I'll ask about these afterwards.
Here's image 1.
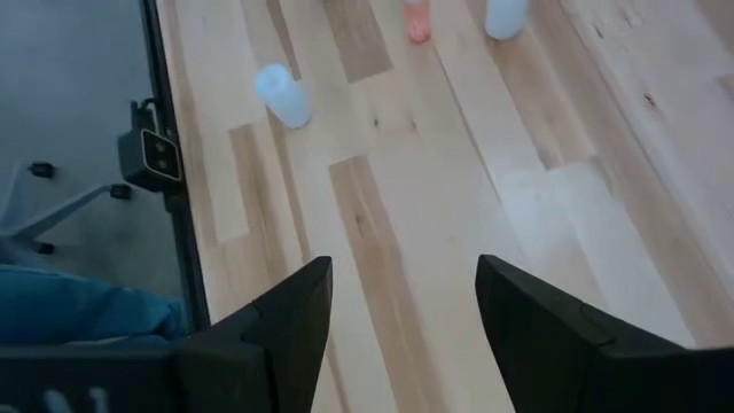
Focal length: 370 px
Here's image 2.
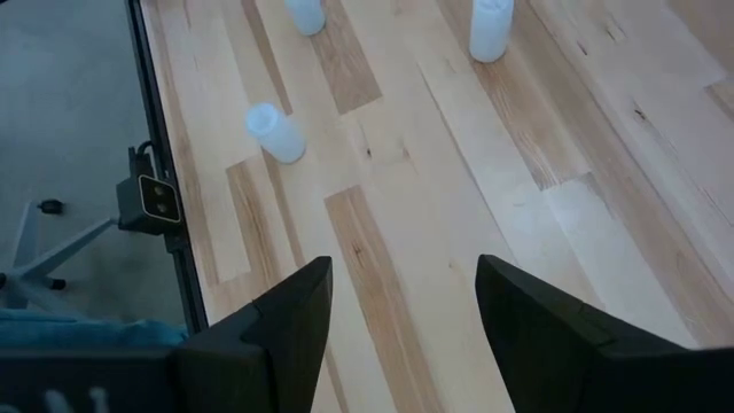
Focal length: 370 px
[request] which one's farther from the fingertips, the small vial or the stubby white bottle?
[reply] the stubby white bottle
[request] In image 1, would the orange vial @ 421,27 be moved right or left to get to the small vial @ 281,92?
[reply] left
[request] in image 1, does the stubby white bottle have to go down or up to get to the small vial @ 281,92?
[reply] down
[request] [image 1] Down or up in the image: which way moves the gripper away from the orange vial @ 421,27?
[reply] down
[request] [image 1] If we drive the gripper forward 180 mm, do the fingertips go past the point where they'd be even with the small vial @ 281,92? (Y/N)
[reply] N
